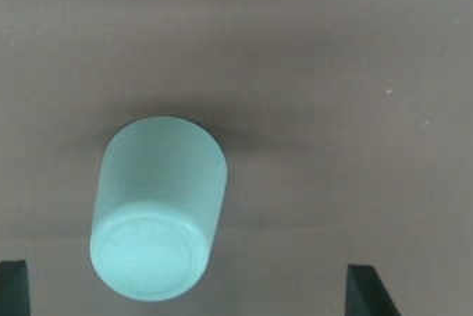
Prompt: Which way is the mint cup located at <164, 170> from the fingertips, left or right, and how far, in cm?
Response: Left 2.0cm.

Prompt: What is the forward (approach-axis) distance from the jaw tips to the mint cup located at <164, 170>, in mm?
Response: 109mm.

